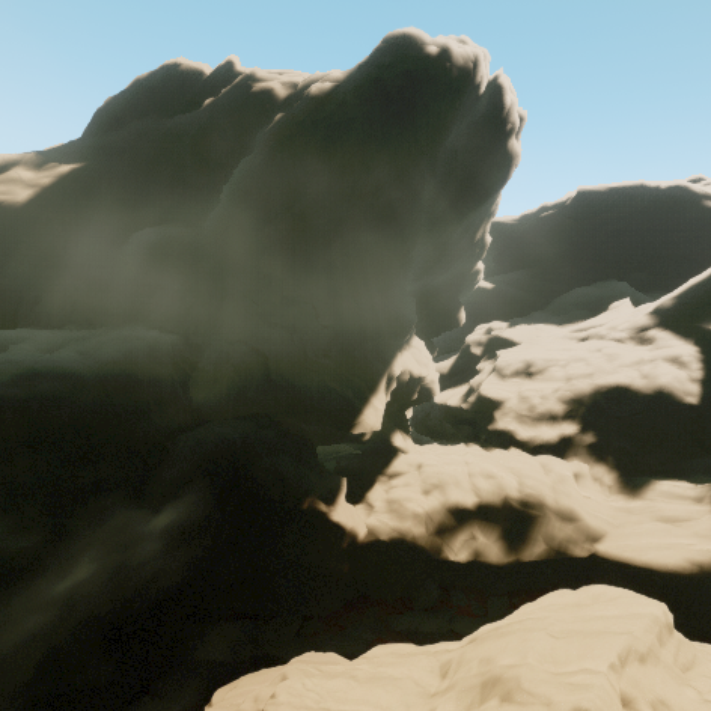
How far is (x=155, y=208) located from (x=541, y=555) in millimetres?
33357

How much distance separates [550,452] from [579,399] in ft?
14.9

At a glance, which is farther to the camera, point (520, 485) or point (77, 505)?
point (520, 485)

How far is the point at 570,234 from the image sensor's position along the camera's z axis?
57175 mm

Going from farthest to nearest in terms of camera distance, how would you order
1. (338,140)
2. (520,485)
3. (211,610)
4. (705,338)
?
(705,338) → (338,140) → (520,485) → (211,610)

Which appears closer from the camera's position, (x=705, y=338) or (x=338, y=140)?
(x=338, y=140)

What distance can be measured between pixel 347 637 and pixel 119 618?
1020cm

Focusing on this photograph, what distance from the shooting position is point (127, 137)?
40.0 metres

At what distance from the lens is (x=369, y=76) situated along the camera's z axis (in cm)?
2968

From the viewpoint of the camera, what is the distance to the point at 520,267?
62916mm

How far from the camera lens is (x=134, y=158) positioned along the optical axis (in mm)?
37665

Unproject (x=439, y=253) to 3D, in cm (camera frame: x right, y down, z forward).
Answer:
(655, -778, 3762)

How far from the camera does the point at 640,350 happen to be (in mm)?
33207

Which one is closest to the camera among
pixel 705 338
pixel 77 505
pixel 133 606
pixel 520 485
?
pixel 133 606

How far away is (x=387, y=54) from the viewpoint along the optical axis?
3042 centimetres

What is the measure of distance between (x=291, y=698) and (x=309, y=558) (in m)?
12.2

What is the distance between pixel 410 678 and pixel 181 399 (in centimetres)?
1924

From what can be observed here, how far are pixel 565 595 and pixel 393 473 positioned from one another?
53.6 feet

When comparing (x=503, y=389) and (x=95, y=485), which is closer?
(x=95, y=485)

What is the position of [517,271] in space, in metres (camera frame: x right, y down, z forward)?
(19.53, -9.90, 57.69)

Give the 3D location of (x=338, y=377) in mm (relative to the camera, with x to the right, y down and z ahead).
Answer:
(-893, 1254, 26377)

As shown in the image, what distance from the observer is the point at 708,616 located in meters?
19.2

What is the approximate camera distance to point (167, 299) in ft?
106
